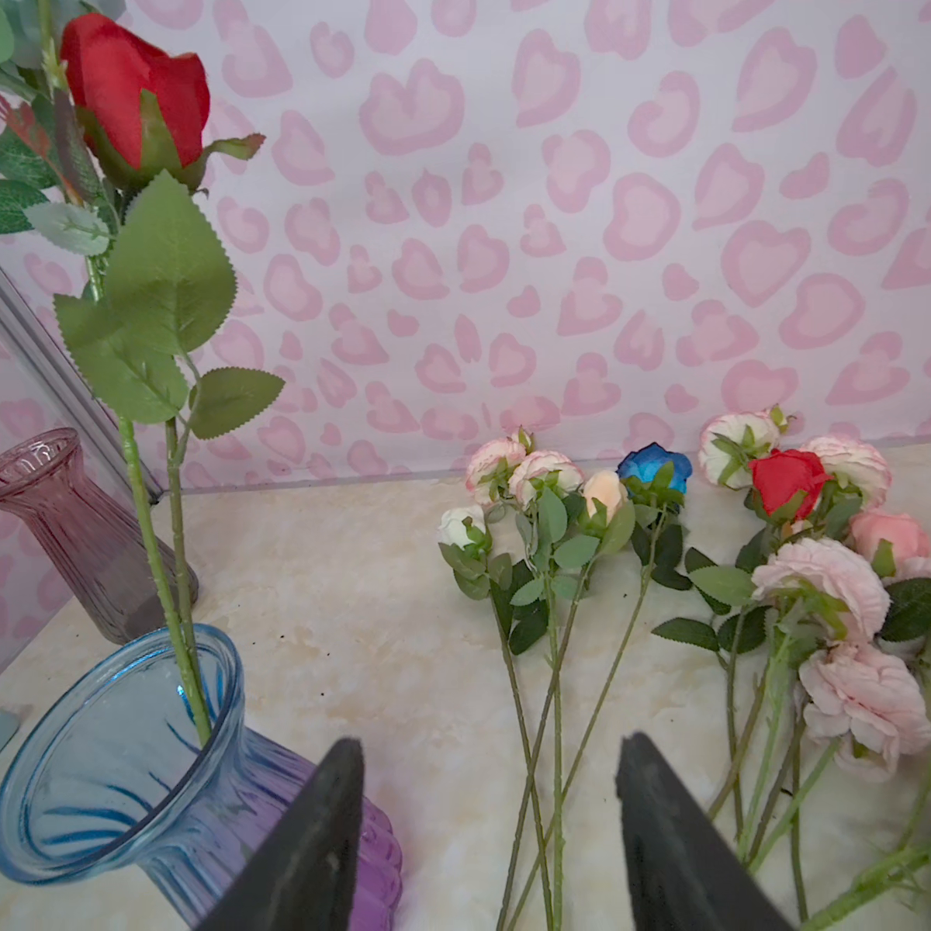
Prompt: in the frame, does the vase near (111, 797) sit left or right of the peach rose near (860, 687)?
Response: left

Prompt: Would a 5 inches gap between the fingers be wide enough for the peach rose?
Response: yes

